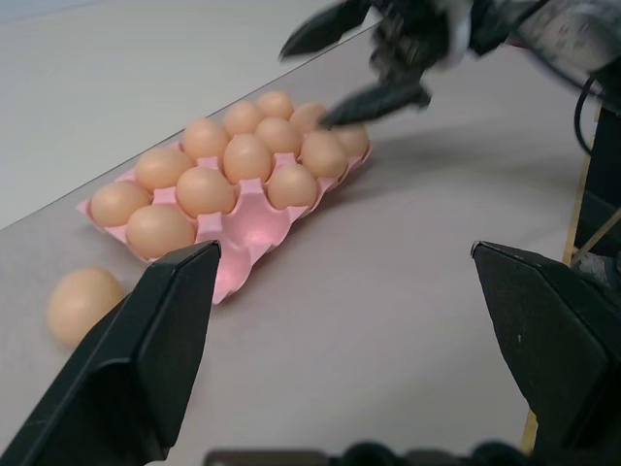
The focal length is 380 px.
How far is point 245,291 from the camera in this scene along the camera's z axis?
267 mm

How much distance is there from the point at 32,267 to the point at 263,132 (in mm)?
199

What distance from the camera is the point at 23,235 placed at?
280mm

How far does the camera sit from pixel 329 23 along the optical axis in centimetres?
28.1

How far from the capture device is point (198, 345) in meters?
0.084

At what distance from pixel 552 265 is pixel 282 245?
23.4cm

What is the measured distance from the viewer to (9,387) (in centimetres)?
20.8

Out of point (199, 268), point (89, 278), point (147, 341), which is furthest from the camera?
point (89, 278)

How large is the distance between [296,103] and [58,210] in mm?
267

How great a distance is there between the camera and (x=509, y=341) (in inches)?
3.41

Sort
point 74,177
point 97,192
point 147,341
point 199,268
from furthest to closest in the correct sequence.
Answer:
point 74,177 > point 97,192 > point 199,268 > point 147,341

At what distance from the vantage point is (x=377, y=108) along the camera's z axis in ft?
0.868

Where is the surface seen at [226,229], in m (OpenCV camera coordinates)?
(-0.059, -0.004, 0.267)

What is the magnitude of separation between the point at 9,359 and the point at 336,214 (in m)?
0.242

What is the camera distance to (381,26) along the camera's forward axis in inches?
10.99

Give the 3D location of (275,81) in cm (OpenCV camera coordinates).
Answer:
(-4.4, -19.2, 47.5)

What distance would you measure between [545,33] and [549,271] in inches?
11.04

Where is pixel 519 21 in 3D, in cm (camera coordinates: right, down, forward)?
(14.8, -15.2, 26.8)

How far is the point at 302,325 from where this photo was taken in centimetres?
25.0

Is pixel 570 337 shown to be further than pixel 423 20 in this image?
No

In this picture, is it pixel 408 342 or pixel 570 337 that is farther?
pixel 408 342

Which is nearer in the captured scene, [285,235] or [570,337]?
[570,337]

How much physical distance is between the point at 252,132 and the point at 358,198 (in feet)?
0.360
